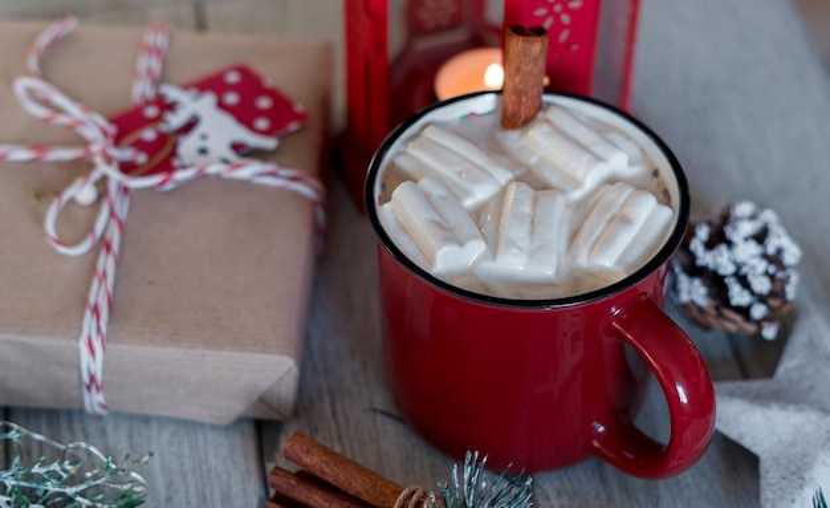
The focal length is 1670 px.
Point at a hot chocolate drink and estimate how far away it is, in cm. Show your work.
Position in the image: (525, 203)
Opposite edges: (377, 195), (674, 211)
Apparent size = √((674 - 377)² + (211 - 195)²) = 297 px
Physical size ≈ 8.3 cm
Distance from the camera = focal length · physical size / apparent size = 1670 · 8.3 / 297 = 46.7 cm
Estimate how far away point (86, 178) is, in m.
0.52
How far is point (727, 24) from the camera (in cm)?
63.6
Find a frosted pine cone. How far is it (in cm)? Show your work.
Position in the image: (736, 271)
Opposite edges: (695, 318), (778, 220)
Apparent size = √((778 - 695)² + (318 - 220)²) = 128 px
Physical size ≈ 3.9 cm
Distance from the camera = focal length · physical size / apparent size = 1670 · 3.9 / 128 = 50.9 cm
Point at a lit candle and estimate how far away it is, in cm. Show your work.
Position in the image: (470, 73)
Opposite edges: (435, 86), (501, 60)
Apparent size = √((501 - 435)² + (86 - 60)²) = 71 px
Physical size ≈ 2.4 cm
Distance from the camera = focal length · physical size / apparent size = 1670 · 2.4 / 71 = 56.5 cm
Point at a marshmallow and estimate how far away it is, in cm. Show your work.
Position in the image: (451, 167)
Opposite edges: (406, 146), (499, 190)
Apparent size = √((499 - 406)² + (190 - 146)²) = 103 px
Physical size ≈ 2.9 cm
Distance from the camera = focal length · physical size / apparent size = 1670 · 2.9 / 103 = 47.0 cm
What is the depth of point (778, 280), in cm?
50.7
